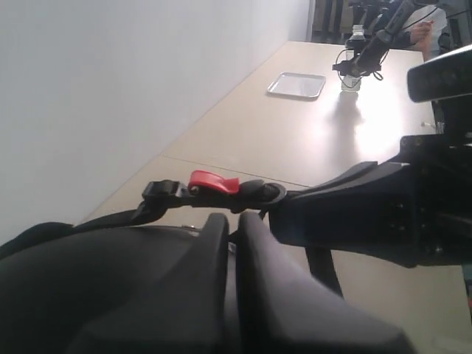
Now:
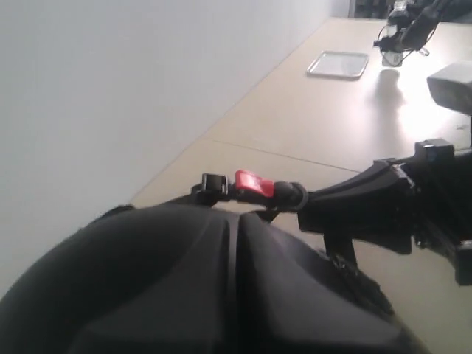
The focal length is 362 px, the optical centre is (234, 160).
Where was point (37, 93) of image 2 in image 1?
out of view
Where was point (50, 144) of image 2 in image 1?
out of view
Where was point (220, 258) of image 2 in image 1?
on the gripper
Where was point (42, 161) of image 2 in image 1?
out of view
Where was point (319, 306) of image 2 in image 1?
on the gripper
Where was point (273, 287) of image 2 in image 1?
on the gripper
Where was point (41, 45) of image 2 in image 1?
out of view
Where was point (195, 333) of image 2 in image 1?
on the gripper
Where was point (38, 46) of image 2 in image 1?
out of view
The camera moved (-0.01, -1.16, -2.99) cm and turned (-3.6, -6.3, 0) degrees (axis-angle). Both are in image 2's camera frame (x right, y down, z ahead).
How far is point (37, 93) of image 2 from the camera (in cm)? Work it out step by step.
Same point in image 1: out of view, so can't triangulate
Depth ≈ 50.1 cm
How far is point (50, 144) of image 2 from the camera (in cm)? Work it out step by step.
Same point in image 1: out of view, so can't triangulate
Depth ≈ 54.0 cm
